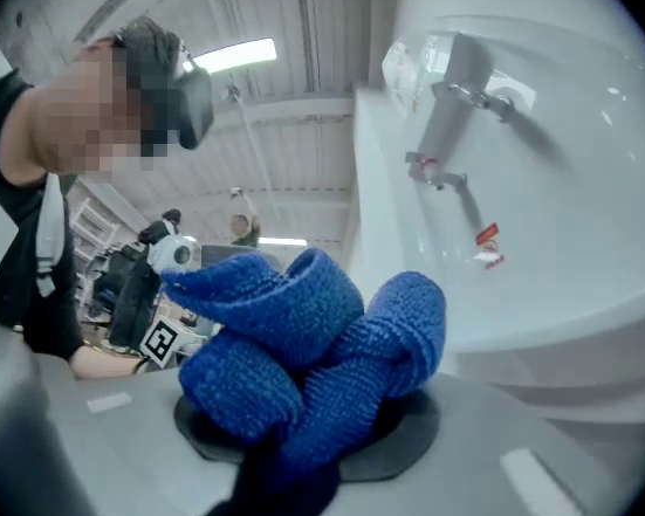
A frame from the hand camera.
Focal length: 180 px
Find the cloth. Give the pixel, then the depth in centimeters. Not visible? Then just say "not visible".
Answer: 313,344, 5.5 centimeters
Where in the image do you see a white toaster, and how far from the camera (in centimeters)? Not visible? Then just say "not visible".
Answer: not visible
